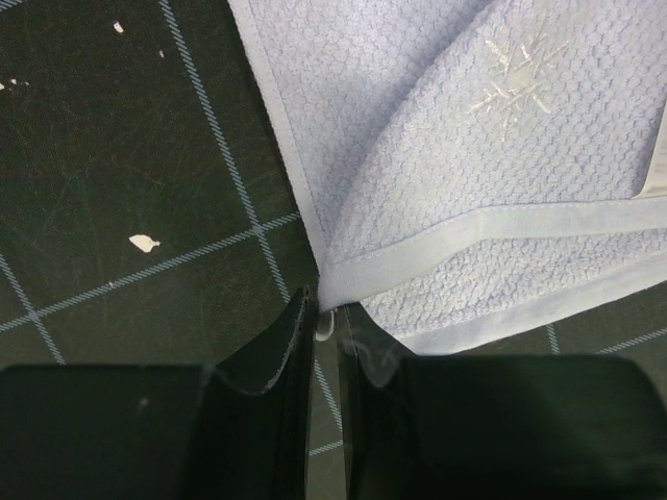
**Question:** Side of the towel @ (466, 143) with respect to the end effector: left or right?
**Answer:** Looks like right.

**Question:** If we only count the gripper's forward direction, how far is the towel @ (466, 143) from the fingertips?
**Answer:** 47 millimetres.

